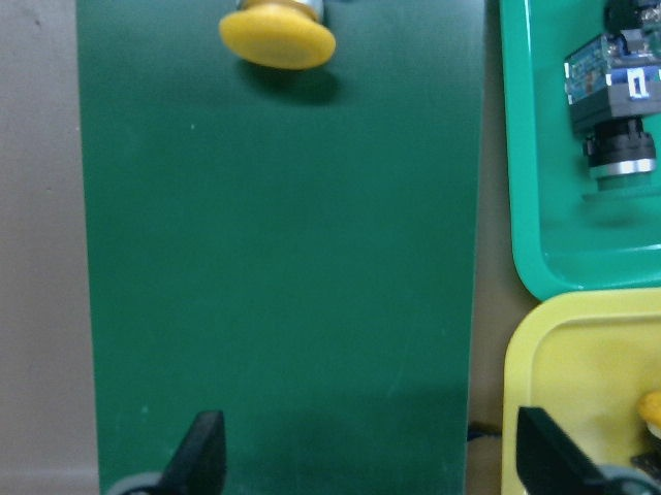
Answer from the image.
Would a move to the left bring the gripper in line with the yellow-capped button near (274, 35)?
Yes

